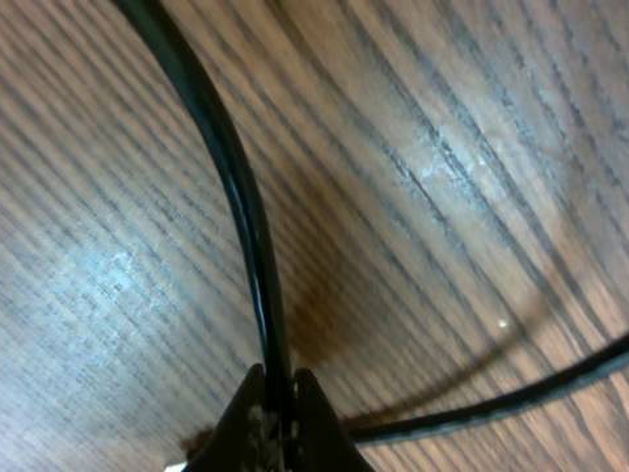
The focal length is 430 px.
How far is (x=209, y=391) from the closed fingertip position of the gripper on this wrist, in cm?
2.5

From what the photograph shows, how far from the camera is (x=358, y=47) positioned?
8.1 centimetres

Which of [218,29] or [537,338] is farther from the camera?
[537,338]

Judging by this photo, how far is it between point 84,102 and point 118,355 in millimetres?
61

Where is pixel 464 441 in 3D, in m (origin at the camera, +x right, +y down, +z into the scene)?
(0.040, 0.055, 0.115)

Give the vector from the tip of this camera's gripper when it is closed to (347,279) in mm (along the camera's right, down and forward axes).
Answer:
(15, -24, 3)

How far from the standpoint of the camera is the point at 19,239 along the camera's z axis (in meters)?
0.09

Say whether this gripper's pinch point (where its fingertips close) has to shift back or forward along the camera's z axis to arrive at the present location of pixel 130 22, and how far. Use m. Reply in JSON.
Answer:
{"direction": "back", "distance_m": 0.019}

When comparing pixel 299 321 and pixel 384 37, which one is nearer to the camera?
pixel 384 37

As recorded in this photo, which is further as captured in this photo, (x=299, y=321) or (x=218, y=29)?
(x=299, y=321)

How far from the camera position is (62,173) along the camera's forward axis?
8.7cm

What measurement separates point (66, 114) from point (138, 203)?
0.074 ft

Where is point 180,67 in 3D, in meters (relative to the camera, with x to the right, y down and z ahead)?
(-0.025, -0.031, 0.077)

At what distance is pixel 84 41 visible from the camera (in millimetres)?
79

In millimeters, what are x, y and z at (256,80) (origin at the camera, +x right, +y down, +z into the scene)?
(-11, -30, 82)

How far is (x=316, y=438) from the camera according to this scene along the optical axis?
0.06 metres

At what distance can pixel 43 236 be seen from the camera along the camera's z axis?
9.2 centimetres

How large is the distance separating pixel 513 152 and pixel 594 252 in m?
0.03

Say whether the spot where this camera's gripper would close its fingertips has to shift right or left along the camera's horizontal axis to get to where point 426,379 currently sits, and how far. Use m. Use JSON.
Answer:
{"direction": "right", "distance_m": 0.035}

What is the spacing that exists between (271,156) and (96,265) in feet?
0.16

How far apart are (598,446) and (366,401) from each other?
0.208ft

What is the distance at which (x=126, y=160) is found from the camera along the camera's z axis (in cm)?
8.7

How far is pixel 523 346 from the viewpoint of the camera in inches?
4.13

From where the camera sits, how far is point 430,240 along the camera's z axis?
0.311 ft

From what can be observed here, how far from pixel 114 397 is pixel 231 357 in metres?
0.03
